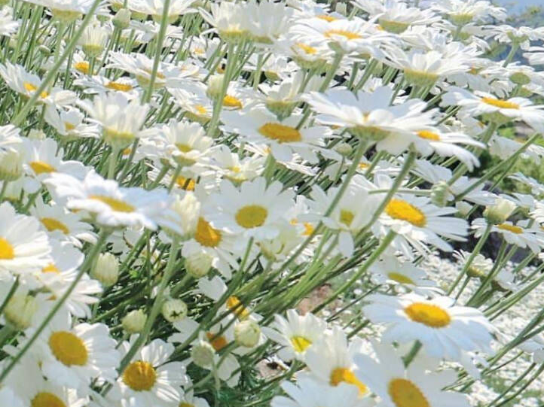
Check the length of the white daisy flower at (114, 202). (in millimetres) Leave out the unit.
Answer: 48
